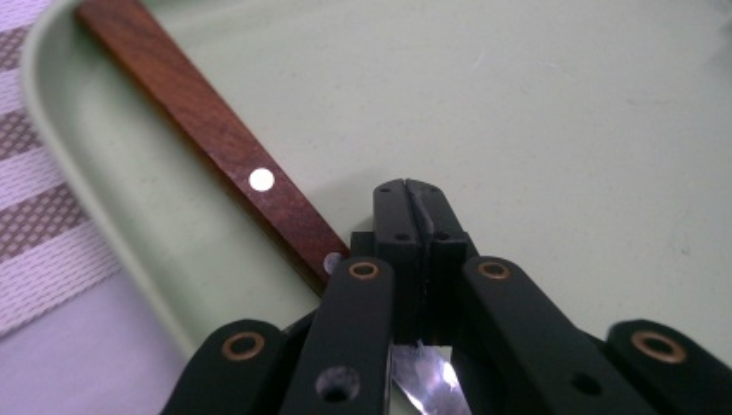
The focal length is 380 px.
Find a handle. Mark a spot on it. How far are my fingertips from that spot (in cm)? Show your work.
Where the fingertips would meet: at (399, 214), depth ≈ 11.2 cm
Handle: at (214, 130), depth ≈ 9.6 cm
Forward = object depth - fingertip depth = 9.6 - 11.2 = -1.6 cm
Right of the fingertips ≈ -4.8 cm
Down from the fingertips ≈ -2.2 cm
Straight-line distance = √(forward² + right² + down²) = √((-1.6)² + (-4.8)² + (-2.2)²) = 5.5 cm
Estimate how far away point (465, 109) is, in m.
0.140
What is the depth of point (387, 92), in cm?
13.1
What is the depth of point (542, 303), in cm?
6.2
